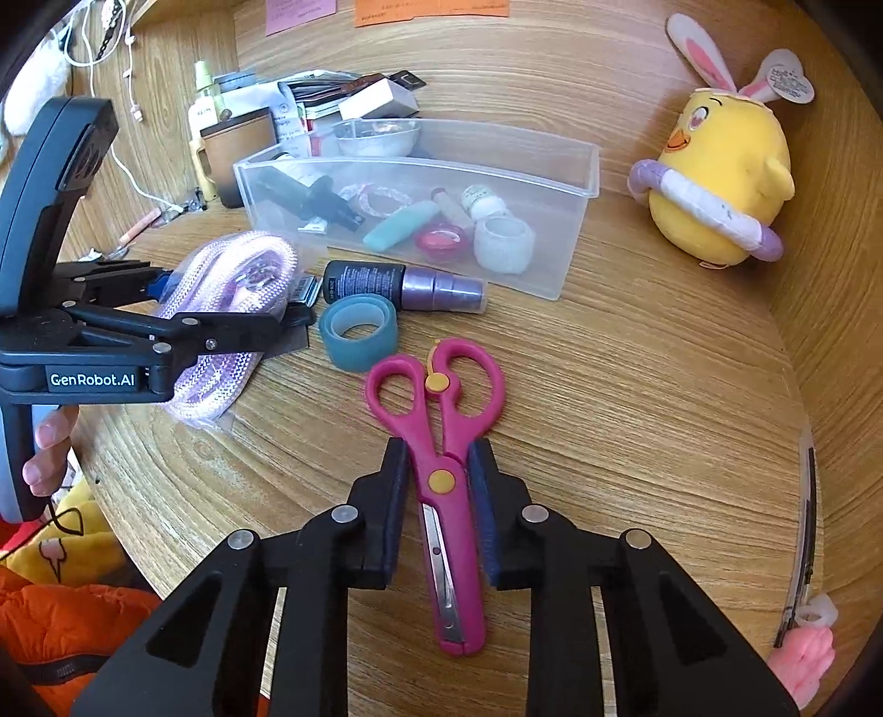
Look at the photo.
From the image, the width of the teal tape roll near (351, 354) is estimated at 3.6 centimetres.
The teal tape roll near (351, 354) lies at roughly 15.5 centimetres from the camera.
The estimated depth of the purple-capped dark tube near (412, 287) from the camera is 17.4 centimetres.
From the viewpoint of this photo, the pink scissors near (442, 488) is 11.2 centimetres away.
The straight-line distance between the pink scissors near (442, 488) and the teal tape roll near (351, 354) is 7.6 centimetres.
